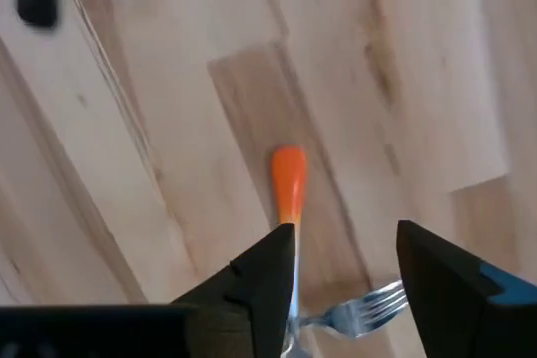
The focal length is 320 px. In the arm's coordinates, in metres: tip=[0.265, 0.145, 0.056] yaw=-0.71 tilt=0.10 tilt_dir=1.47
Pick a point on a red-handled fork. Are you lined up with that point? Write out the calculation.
Red-handled fork: at (288, 185)
Spot straight below the gripper: (343, 184)
Error right in the image ≈ -0.028 m
Error up in the image ≈ 0.000 m
Image right, in the arm's axes = (cos(yaw), sin(yaw)) = (cos(-0.71), sin(-0.71)) = (0.758, -0.652)
Image up, in the arm's axes = (-sin(yaw), cos(yaw)) = (0.652, 0.758)
Move = error right * image right + error up * image up = -0.028 * (0.758, -0.652) + 0.000 * (0.652, 0.758) = (-0.021, 0.018) m
Goal = tip + move = (0.265, 0.145) + (-0.021, 0.018) = (0.244, 0.163) m
Length of the move = sqrt((-0.021)^2 + 0.018^2) = 0.028 m
Lined up (within 0.02 m)? 0.028 >= 0.02, so no
